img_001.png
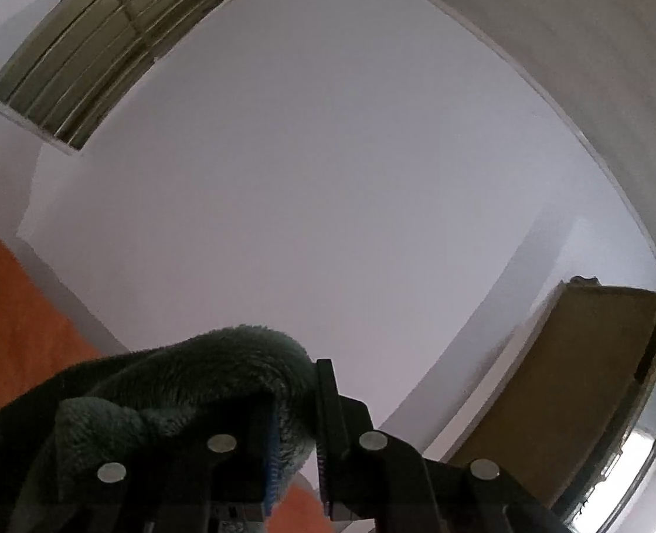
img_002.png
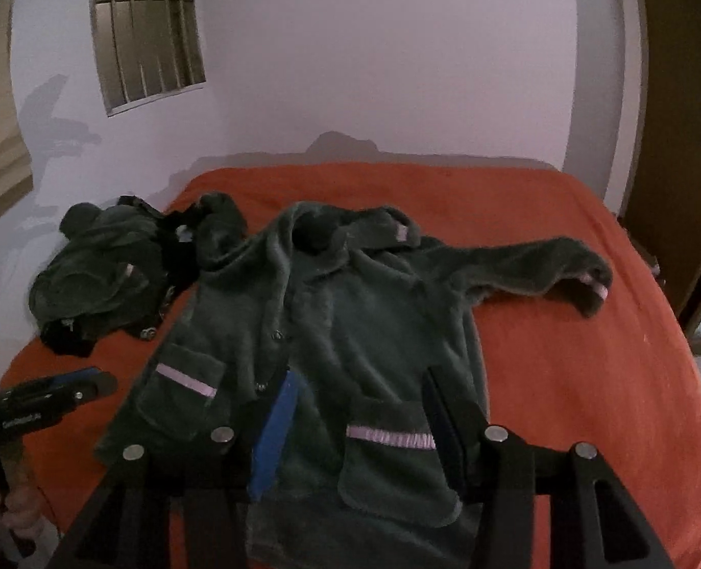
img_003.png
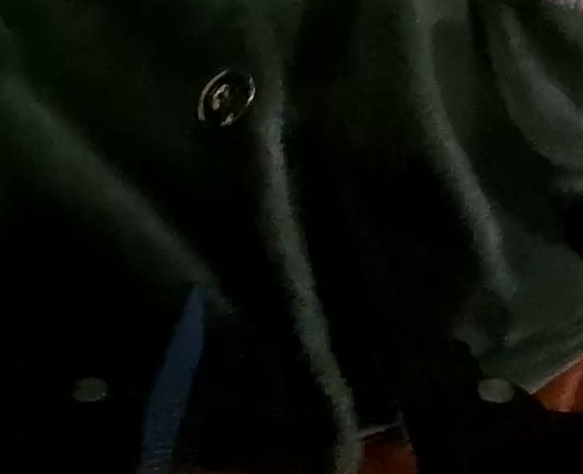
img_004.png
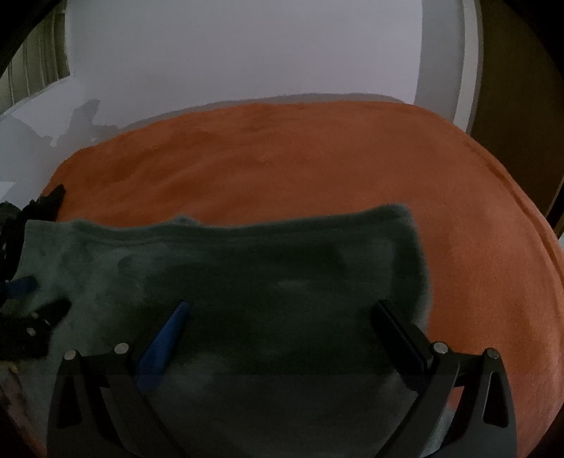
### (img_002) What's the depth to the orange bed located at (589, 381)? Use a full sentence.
The depth of the orange bed located at (589, 381) is 0.33 m.

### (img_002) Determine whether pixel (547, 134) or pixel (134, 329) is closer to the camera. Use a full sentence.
Looking at pixel (547, 134) and pixel (134, 329), the camera sits closer to pixel (134, 329).

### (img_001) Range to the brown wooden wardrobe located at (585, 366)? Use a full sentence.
From the lens, the brown wooden wardrobe located at (585, 366) is about 1.06 m away.

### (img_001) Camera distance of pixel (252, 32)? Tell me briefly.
The range from the camera to pixel (252, 32) is 1.18 m.

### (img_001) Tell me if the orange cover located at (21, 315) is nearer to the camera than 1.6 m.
yes

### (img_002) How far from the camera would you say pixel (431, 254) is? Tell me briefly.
The z-distance from the camera to pixel (431, 254) is 0.53 m.

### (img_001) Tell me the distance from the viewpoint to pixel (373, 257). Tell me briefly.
Pixel (373, 257) sits 1.25 m from the camera.

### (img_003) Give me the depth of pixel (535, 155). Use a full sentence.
From where the picture was taken, pixel (535, 155) is about 0.19 m away.

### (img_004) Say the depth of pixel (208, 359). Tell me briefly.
Judging by eye, pixel (208, 359) is 0.09 m from the camera.

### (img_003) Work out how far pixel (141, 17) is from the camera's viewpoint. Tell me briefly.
Pixel (141, 17) is at a depth of 0.14 m.

